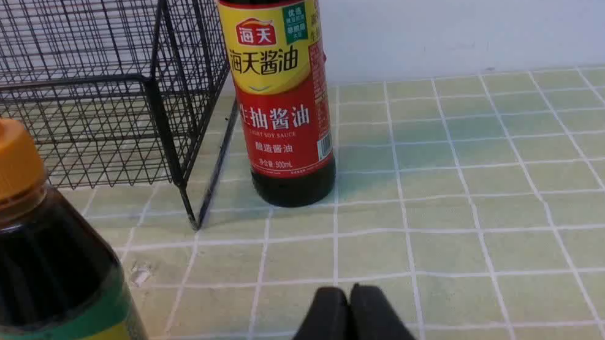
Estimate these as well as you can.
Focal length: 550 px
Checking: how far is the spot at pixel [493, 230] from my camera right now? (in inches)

Roughly 15 in from the viewpoint.

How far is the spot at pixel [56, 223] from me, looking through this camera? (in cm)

It's 21 cm away.

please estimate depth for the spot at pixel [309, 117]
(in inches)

Somewhere near 15 in.

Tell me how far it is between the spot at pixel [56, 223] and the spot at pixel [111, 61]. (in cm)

Around 42 cm, point to point.

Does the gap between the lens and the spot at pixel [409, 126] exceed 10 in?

yes

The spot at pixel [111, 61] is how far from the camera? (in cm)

Around 59 cm.

